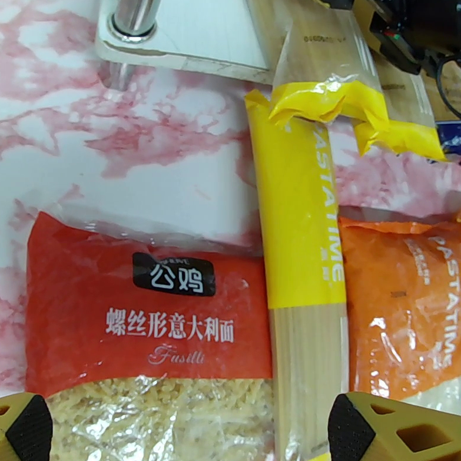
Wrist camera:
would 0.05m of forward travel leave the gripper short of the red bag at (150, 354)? yes
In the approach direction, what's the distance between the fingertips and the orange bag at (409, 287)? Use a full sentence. To be level with the orange bag at (409, 287), the gripper must still advance 0.145m.
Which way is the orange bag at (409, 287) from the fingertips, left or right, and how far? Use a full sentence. Taken left-right from the claw, the orange bag at (409, 287) is located 0.180m to the right.
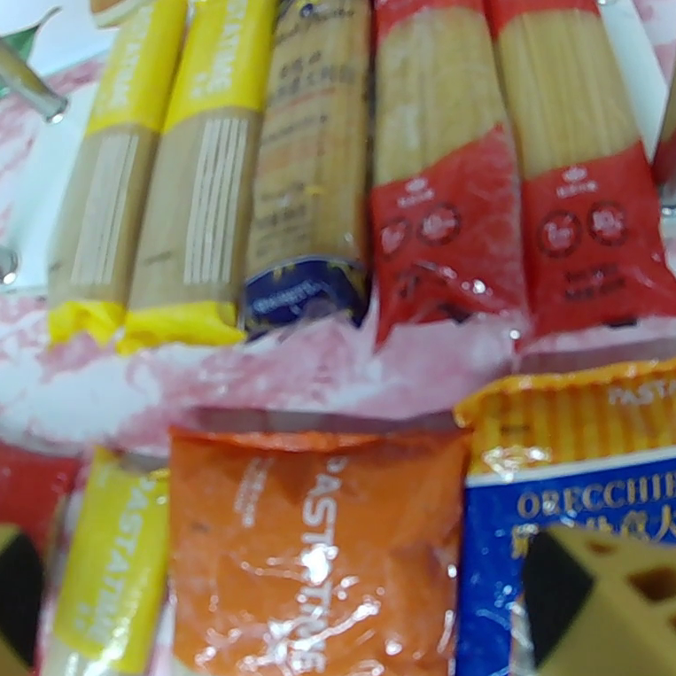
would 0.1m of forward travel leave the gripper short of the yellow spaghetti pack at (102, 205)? yes
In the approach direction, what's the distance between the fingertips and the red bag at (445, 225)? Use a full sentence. To be level with the red bag at (445, 225), the gripper must still advance 0.178m.
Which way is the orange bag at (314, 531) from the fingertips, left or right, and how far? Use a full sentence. Taken left-right from the claw, the orange bag at (314, 531) is located 0.015m to the right.
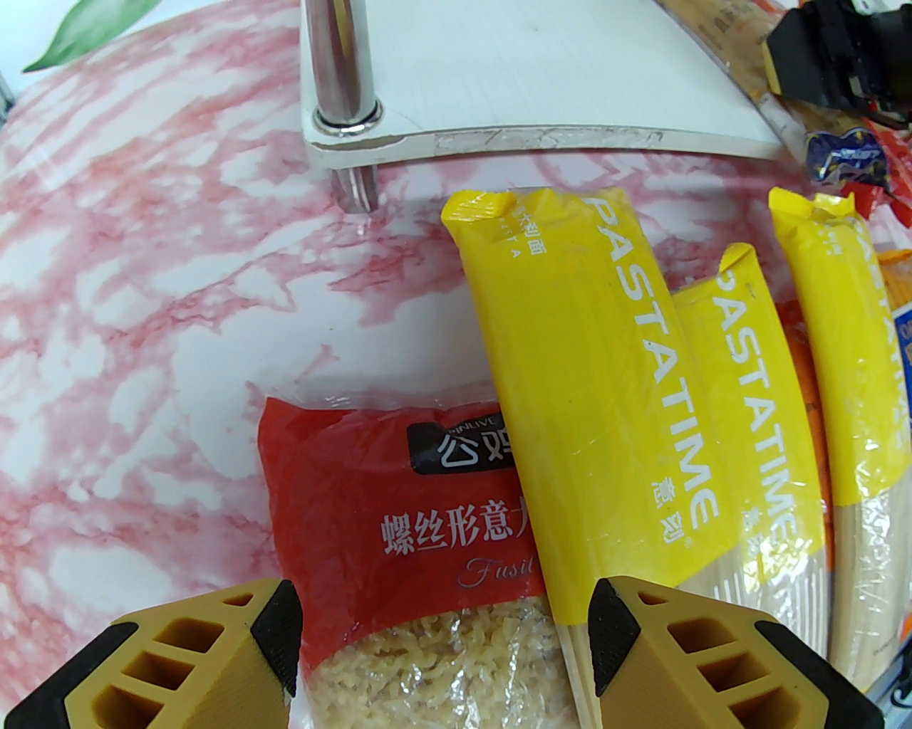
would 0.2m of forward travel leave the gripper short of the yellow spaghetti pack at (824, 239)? no
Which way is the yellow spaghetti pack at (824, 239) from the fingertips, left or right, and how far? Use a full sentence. Taken left-right from the claw, the yellow spaghetti pack at (824, 239) is located 0.196m to the right.
